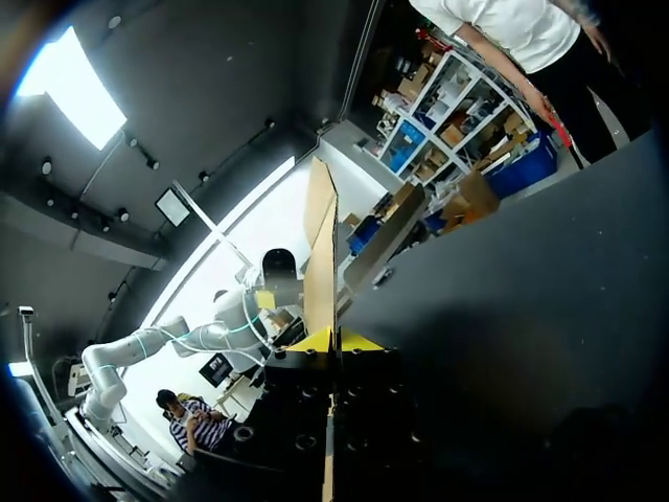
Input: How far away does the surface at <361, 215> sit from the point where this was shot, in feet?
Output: 12.0 feet
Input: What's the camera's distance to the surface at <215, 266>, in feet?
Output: 10.2 feet
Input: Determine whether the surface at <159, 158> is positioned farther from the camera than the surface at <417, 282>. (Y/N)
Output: Y
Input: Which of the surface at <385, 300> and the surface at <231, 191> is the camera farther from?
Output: the surface at <231, 191>
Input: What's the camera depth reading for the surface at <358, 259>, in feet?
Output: 6.2 feet
